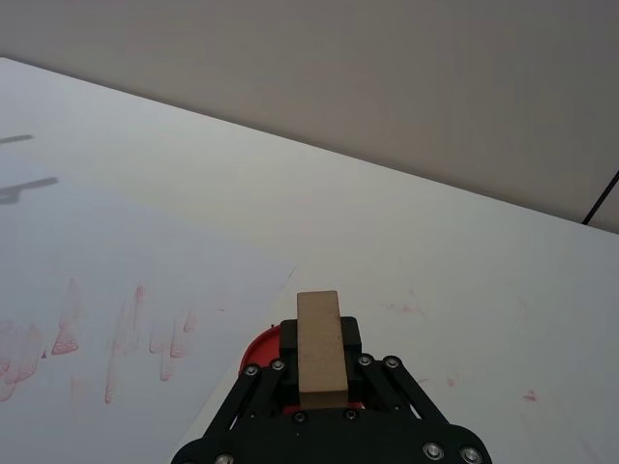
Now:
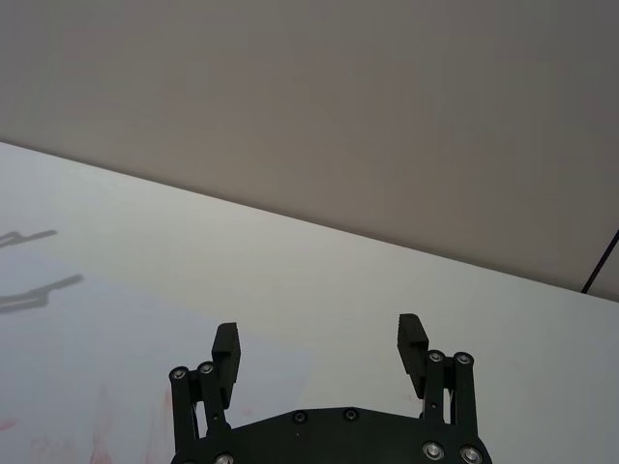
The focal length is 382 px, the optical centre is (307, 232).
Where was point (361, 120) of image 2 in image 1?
[361, 24]
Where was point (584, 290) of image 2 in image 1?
[585, 221]
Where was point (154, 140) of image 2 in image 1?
[139, 49]
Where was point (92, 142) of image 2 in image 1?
[74, 51]
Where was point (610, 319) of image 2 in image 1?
[607, 249]
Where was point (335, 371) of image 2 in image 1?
[316, 279]
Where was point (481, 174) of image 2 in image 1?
[487, 89]
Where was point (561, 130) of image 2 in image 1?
[582, 35]
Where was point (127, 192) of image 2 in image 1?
[110, 105]
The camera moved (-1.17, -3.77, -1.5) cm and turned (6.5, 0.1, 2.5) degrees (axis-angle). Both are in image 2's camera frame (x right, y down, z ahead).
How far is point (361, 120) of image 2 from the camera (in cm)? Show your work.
In image 1: (361, 24)
Lens distortion: small
Corrected for the turn = (361, 24) rotated by (-6.5, -0.1, -2.5) degrees = (350, 75)
Parallax in y = 75 - 120 = -45 px
Pixels from centre = 75 - 232 = -157 px
Depth = (focal length × move down - pixels from centre × move ahead) / parallax = (382 × (-3.77) - (-157) × (-1.5)) / (-45) = (-1440.14 - 235.5) / (-45) = -1675.64 / (-45) = 37.2 cm
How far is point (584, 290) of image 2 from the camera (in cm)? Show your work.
In image 1: (585, 221)
Lens distortion: small
Corrected for the turn = (585, 221) rotated by (-6.5, -0.1, -2.5) degrees = (585, 252)
Parallax in y = 252 - 290 = -38 px
Pixels from centre = 252 - 232 = 20 px
Depth = (focal length × move down - pixels from centre × move ahead) / parallax = (382 × (-3.77) - 20 × (-1.5)) / (-38) = (-1440.14 - (-30)) / (-38) = -1410.14 / (-38) = 37.1 cm
